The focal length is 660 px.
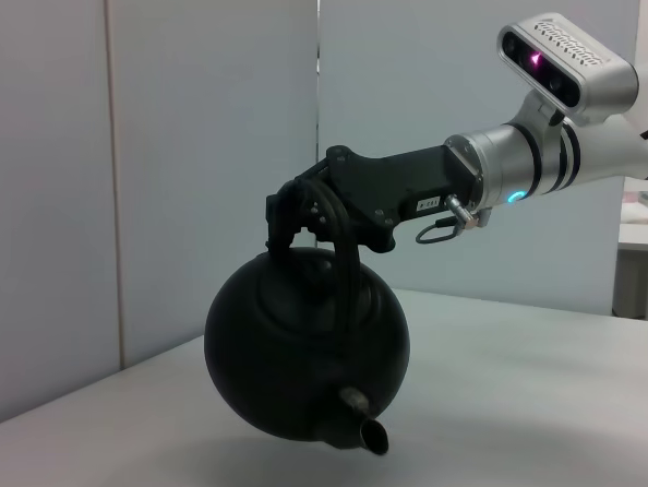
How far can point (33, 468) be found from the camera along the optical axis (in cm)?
43.7

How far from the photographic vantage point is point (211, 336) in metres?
0.376

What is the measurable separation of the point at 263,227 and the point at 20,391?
37.3 cm

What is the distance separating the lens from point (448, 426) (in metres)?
0.504

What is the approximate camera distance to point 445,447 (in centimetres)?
46.9

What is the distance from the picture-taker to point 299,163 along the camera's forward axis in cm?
90.2

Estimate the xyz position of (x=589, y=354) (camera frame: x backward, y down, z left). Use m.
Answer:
(-0.671, 0.111, -0.264)

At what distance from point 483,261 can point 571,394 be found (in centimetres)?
33.9

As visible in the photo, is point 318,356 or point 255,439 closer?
point 318,356

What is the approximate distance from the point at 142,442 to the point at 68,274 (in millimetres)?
163

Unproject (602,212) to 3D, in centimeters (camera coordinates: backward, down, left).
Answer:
(-81.9, -3.8, -33.9)

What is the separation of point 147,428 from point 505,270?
542 mm

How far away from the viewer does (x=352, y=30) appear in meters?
0.906

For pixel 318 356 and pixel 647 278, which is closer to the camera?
pixel 318 356

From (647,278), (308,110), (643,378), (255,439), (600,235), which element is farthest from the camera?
(647,278)

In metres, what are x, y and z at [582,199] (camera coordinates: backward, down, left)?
(-0.826, -0.054, -0.317)

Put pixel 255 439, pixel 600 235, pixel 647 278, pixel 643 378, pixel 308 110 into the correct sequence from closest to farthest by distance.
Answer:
pixel 255 439
pixel 643 378
pixel 600 235
pixel 308 110
pixel 647 278

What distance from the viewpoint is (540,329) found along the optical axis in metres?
0.757

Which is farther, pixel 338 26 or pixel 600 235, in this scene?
pixel 338 26

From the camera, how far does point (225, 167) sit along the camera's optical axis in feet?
2.437

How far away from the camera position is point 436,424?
50.6cm

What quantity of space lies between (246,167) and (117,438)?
15.04 inches

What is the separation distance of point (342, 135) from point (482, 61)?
0.693 ft
